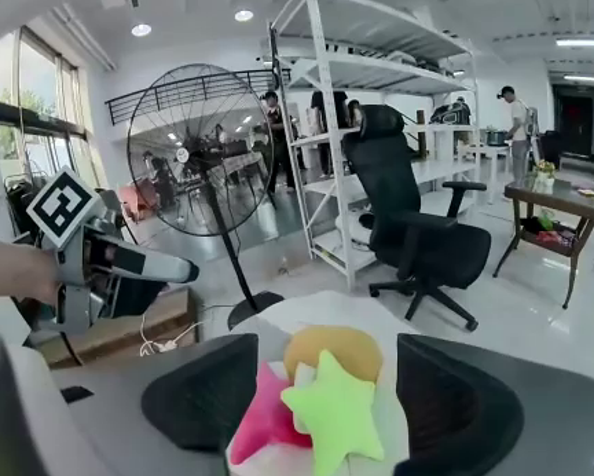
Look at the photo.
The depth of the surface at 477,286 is 1066 mm.
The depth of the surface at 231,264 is 1614 mm.
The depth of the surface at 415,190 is 1068 mm.
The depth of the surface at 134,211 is 3439 mm.
